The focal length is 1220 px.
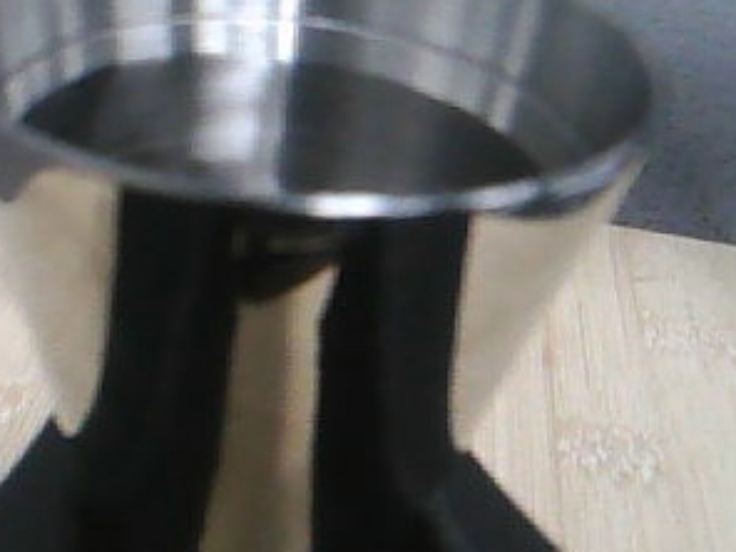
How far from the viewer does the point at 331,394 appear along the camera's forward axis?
0.073m

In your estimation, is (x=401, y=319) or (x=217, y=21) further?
(x=217, y=21)

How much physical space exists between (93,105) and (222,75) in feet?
0.041

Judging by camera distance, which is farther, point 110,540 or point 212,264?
point 110,540

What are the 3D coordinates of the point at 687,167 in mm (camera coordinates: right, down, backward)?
(100, -35, -396)

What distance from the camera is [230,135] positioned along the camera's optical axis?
106 millimetres

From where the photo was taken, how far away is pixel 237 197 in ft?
0.203

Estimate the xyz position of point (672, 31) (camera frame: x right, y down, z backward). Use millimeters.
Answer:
(120, -97, -490)

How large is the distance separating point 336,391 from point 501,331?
0.035ft

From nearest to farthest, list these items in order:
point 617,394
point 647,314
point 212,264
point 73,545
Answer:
point 212,264, point 73,545, point 617,394, point 647,314

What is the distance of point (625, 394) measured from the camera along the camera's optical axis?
0.887 feet

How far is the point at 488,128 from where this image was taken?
4.02 inches

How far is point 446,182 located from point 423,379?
0.103 feet

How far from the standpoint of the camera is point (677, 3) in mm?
514

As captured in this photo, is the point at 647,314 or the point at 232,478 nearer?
the point at 232,478

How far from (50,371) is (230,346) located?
19 mm

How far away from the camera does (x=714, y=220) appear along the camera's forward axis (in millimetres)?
373

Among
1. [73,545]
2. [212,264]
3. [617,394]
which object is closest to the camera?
[212,264]

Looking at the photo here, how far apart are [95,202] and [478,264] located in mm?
21

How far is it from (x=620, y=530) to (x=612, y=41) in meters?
0.162

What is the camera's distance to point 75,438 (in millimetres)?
86

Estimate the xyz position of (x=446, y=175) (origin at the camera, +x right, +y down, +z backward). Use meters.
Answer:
(0.007, -0.008, -0.103)

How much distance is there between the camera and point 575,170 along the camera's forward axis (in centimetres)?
7.1
